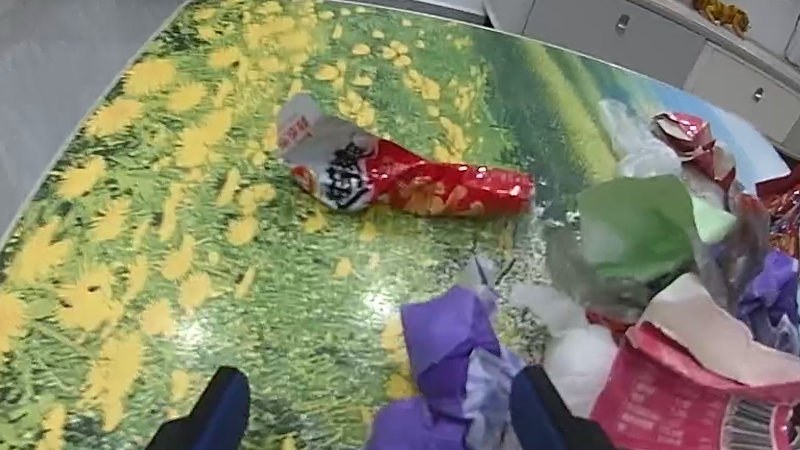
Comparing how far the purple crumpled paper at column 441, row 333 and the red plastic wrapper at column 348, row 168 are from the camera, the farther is the red plastic wrapper.
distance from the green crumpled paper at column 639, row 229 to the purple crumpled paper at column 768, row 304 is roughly 85 millimetres
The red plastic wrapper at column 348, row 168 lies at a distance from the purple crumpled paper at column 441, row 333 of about 92 millimetres.
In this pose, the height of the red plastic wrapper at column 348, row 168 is 38 millimetres.
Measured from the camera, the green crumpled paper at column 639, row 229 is 152 millimetres away.
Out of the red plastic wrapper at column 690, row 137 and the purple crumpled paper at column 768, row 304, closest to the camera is the purple crumpled paper.
